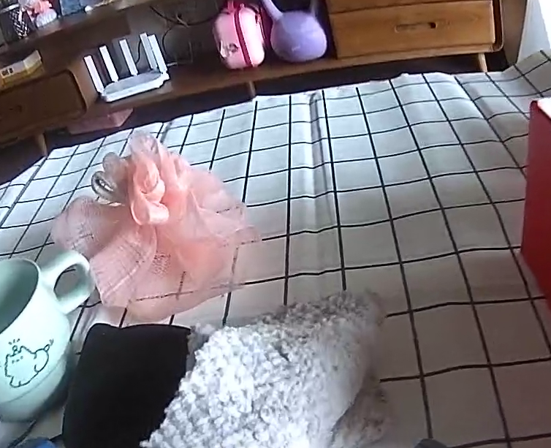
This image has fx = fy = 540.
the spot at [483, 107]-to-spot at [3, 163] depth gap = 151 cm
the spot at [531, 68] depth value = 55 cm
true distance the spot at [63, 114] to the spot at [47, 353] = 170 cm
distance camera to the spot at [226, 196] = 38 cm
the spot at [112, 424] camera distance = 24 cm
